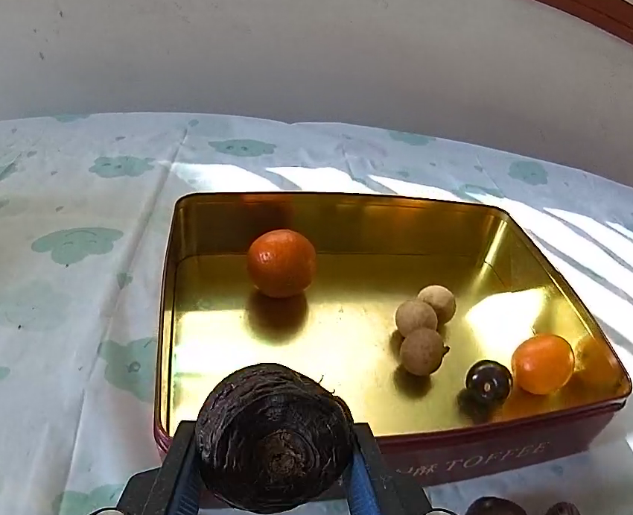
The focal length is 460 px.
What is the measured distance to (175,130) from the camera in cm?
47.2

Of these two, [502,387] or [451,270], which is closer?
[502,387]

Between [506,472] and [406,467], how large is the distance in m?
0.072

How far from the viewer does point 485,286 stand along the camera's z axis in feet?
1.060

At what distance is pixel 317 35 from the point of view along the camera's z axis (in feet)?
1.918

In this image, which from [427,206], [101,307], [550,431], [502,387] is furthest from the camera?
[427,206]

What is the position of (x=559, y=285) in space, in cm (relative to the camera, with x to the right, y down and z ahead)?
(15.5, 1.4, 26.2)

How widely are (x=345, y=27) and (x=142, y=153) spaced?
0.339 meters

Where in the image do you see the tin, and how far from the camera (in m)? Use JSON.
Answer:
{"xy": [494, 459], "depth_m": 0.188}

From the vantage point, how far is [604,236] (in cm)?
43.9

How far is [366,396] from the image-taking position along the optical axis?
0.231 metres

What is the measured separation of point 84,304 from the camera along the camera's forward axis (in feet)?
0.827

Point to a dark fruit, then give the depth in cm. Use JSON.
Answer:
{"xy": [274, 440], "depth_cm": 9.7}

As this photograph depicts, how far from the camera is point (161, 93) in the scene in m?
0.615

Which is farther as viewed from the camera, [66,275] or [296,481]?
[66,275]

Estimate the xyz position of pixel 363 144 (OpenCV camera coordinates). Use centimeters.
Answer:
(5.3, -12.6, 49.8)

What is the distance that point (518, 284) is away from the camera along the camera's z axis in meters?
0.308

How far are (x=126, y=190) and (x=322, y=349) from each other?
0.228 meters

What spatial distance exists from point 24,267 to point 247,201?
16.3cm
